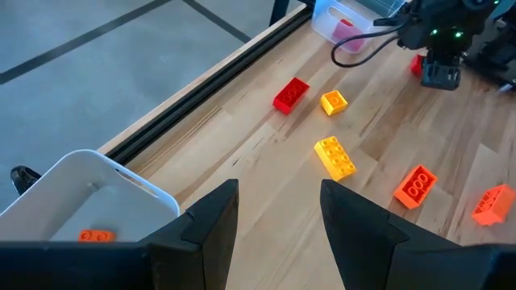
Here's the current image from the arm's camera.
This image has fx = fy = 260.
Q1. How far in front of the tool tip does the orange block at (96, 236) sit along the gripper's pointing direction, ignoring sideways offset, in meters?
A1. 0.144m

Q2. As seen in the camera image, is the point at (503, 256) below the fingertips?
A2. yes

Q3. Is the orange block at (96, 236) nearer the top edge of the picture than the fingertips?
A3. no

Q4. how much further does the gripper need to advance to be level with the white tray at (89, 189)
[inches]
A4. 7.2in

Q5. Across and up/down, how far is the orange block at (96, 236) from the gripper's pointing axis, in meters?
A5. left 0.197m / down 0.140m

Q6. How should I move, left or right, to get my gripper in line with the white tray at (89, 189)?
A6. left

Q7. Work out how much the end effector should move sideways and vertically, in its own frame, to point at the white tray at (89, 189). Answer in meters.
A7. left 0.221m / down 0.102m

